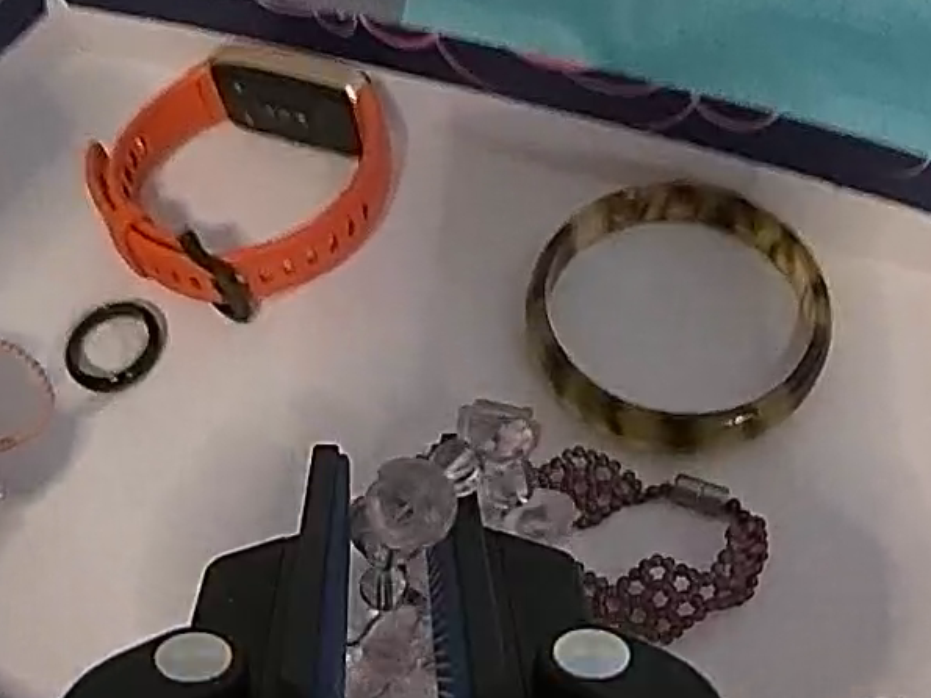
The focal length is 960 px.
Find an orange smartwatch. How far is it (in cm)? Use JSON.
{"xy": [263, 93], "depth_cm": 22.4}
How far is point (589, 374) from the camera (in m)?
0.182
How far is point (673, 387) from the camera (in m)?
0.177
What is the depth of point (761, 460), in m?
0.164
